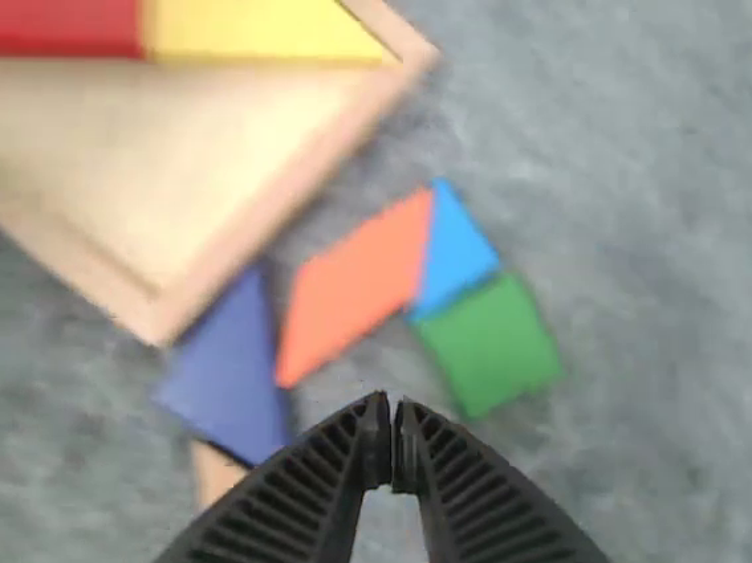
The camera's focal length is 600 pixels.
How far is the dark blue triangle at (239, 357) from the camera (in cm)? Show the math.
Actual span ≈ 3.4 cm
Opposite edges: (199, 320), (288, 401)
Apparent span = √((288 - 199)² + (401 - 320)²) = 120 px
Distance = focal length × actual span / apparent span = 600 × 3.4 / 120 = 17.0 cm
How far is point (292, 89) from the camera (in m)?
0.185
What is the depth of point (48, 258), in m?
0.162
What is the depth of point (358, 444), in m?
0.109
